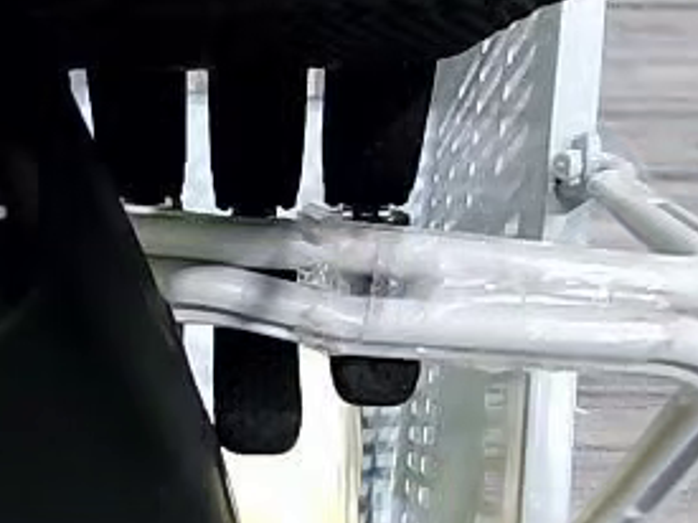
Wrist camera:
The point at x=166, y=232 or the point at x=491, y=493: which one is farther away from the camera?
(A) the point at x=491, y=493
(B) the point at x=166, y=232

(A) the point at x=491, y=493

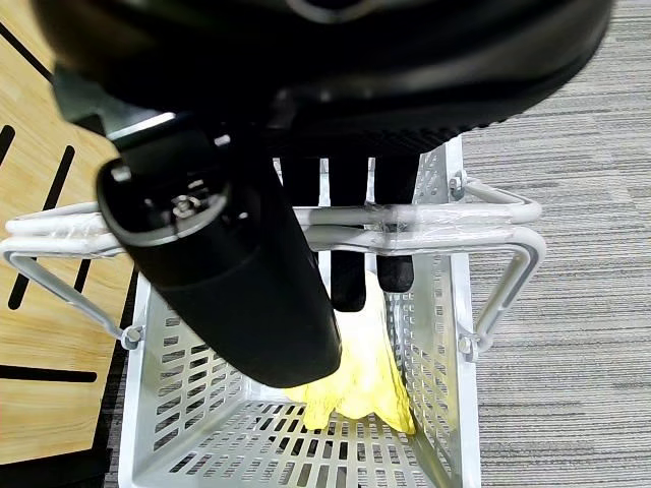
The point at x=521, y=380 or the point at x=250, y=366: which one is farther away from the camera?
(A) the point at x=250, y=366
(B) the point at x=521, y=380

(B) the point at x=521, y=380

